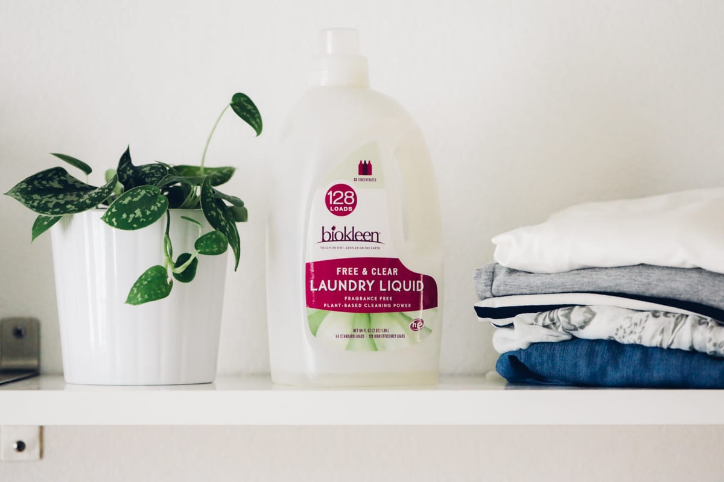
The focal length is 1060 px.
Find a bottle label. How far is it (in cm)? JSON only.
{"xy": [362, 265], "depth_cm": 80.6}
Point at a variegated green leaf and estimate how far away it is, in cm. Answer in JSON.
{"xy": [220, 218], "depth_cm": 81.1}
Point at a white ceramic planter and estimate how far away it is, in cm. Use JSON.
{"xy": [127, 326], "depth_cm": 80.7}
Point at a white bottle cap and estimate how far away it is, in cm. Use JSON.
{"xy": [340, 60], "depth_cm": 85.2}
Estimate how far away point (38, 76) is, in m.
0.969
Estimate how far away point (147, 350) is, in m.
0.811
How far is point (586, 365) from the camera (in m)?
0.772
